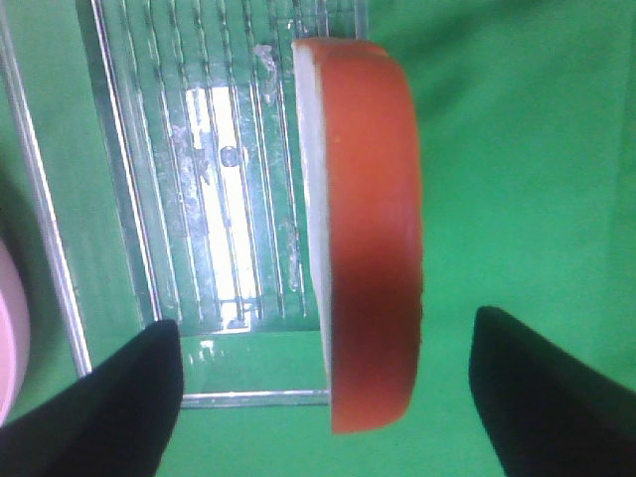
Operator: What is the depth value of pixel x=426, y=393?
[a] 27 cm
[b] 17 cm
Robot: a
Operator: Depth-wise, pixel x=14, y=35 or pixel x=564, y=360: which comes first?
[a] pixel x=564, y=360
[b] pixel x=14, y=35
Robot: a
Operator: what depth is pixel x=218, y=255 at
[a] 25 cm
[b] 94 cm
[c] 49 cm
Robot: a
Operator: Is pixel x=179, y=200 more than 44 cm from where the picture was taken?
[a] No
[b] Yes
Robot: a
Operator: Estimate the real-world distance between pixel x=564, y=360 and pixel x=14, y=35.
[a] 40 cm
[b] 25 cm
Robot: b
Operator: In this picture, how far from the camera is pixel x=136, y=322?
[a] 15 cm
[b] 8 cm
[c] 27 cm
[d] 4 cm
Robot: c
